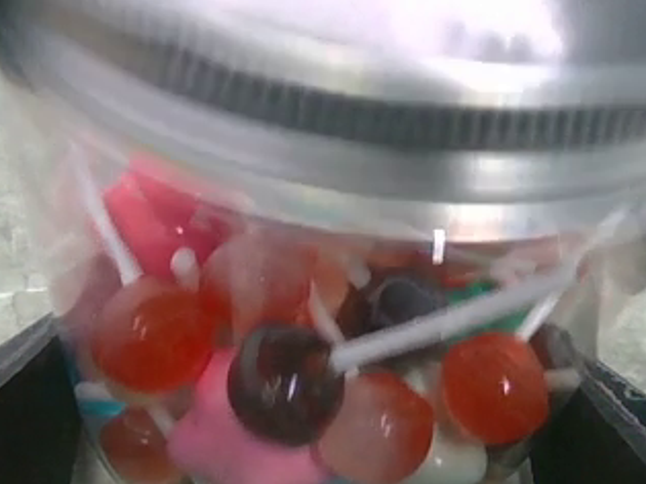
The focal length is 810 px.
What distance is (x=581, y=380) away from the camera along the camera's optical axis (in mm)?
114

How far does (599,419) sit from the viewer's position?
3.83 inches

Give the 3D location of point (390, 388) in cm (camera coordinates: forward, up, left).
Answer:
(9.9, -1.8, -0.8)

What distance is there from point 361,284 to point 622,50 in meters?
0.04

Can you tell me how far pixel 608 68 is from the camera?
63mm

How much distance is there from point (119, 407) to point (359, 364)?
0.126 ft

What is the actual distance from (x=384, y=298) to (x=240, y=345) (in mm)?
19

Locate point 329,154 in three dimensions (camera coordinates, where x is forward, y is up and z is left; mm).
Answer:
(66, 7, -1)

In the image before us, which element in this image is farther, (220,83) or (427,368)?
(427,368)

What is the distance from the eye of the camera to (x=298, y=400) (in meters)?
0.10

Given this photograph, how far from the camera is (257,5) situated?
0.201 ft

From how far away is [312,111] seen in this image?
0.06 metres

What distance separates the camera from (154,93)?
2.59 inches

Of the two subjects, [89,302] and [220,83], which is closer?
[220,83]

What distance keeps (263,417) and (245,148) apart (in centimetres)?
4.4

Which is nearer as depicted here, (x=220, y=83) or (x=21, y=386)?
(x=220, y=83)

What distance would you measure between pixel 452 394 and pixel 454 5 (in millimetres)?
56

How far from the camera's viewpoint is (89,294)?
106 millimetres

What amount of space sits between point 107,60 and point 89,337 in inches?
2.17

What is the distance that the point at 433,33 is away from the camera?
2.45 inches

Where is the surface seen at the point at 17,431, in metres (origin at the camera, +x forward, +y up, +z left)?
(0.104, -0.025, 0.039)
